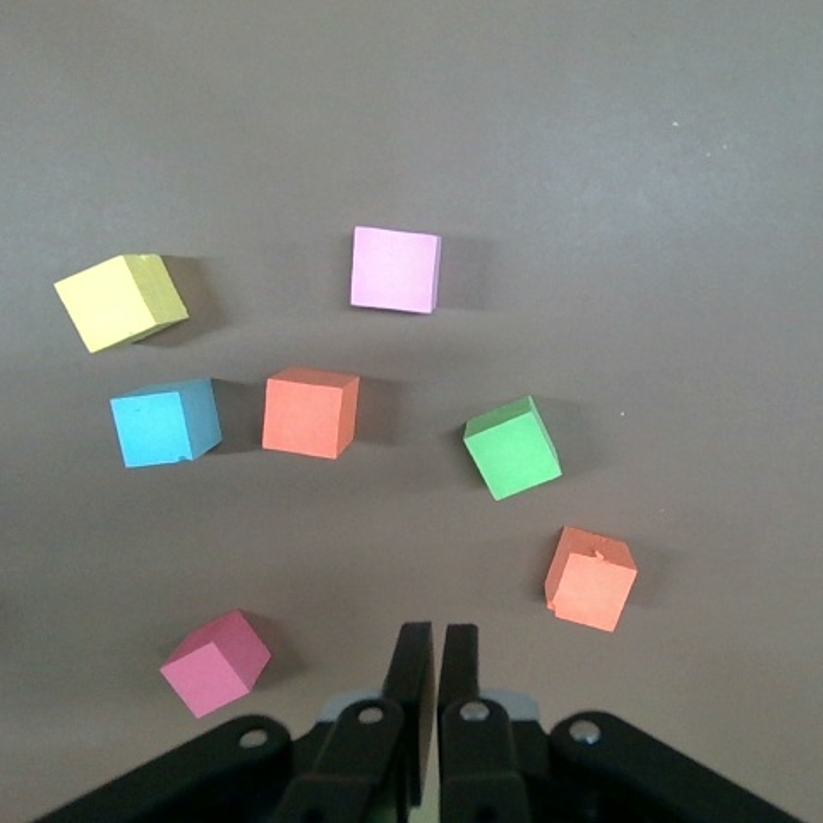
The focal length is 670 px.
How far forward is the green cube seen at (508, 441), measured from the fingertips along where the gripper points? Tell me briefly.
Approx. 371 mm.
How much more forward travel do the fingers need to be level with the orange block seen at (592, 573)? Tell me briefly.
Around 383 mm forward.
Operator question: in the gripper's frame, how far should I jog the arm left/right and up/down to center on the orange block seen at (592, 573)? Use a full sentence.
It's 105 mm to the right and 120 mm down in the gripper's frame.
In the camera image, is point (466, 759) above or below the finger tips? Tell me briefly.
Point (466, 759) appears below the finger tips in the camera image.
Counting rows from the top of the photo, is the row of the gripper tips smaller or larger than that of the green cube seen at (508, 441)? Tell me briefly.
The row number is larger for the gripper tips.
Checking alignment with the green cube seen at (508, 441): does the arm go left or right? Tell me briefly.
Right, as far as I can tell.
